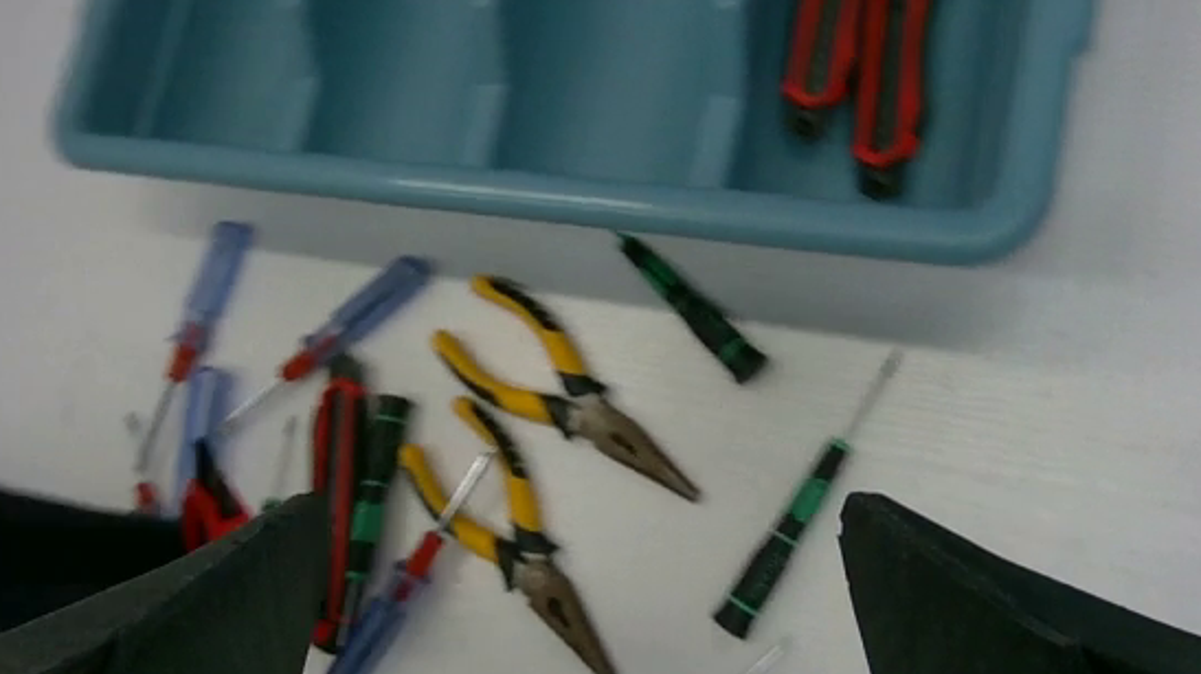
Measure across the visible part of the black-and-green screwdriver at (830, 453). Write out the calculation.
Actual size: about 14.3 cm
Edges: (727, 629), (891, 351)
Size in the image = sqrt((891 - 727)^2 + (629 - 351)^2) = 323 px
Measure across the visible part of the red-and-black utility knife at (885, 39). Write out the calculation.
Actual size: about 2.7 cm
Edges: (862, 35), (923, 46)
Size in the image = sqrt((923 - 862)^2 + (46 - 35)^2) = 62 px
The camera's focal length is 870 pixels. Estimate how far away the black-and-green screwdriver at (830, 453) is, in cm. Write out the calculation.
Depth = focal length * actual size / size in the image = 870 * 14.3 / 323 = 38.5 cm
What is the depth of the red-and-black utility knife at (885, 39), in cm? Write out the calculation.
Depth = focal length * actual size / size in the image = 870 * 2.7 / 62 = 37.9 cm
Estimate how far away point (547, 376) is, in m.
0.443
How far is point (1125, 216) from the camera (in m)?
0.362
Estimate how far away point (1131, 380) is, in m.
0.350
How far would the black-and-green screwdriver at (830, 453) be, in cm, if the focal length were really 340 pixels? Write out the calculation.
Depth = focal length * actual size / size in the image = 340 * 14.3 / 323 = 15.1 cm
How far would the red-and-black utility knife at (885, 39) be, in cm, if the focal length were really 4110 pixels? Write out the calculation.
Depth = focal length * actual size / size in the image = 4110 * 2.7 / 62 = 179.0 cm
